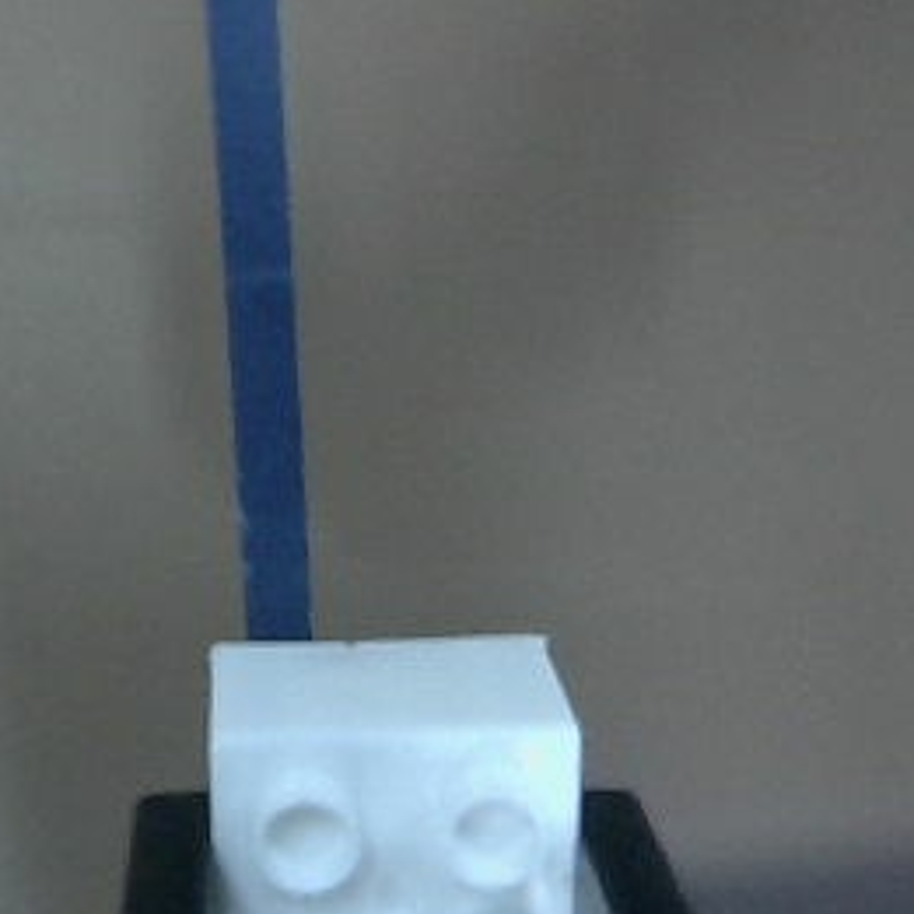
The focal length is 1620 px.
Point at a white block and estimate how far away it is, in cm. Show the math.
Pixel: (393, 779)
Opposite edges: (215, 849), (576, 849)
Size in the image = 576 - 215 = 361 px
Actual size: about 3.1 cm
Distance from the camera = focal length * actual size / size in the image = 1620 * 3.1 / 361 = 13.9 cm
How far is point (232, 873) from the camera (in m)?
0.142
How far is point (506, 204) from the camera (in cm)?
23.2
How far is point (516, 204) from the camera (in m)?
0.232
